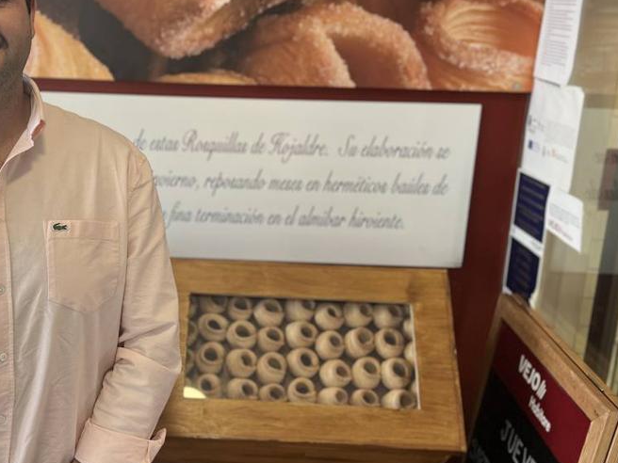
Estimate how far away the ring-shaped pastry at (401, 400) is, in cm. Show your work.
Endpoints: (380, 399), (417, 399)
Real span ≈ 8.5 cm
Apparent span = 417 - 380 = 37 px
Focal length ≈ 790 px
Depth = focal length * real span / apparent span = 790 * 8.5 / 37 = 181.5 cm
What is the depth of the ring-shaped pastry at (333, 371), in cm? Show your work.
Endpoints: (318, 373), (351, 373)
Real span ≈ 7.9 cm
Apparent span = 351 - 318 = 33 px
Depth = focal length * real span / apparent span = 790 * 7.9 / 33 = 189.1 cm
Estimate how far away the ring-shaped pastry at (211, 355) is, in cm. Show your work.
Endpoints: (193, 357), (225, 357)
Real span ≈ 7.8 cm
Apparent span = 225 - 193 = 32 px
Depth = focal length * real span / apparent span = 790 * 7.8 / 32 = 192.6 cm
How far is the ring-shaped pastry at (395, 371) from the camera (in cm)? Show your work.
Endpoints: (380, 374), (414, 374)
Real span ≈ 8.0 cm
Apparent span = 414 - 380 = 34 px
Depth = focal length * real span / apparent span = 790 * 8.0 / 34 = 185.9 cm
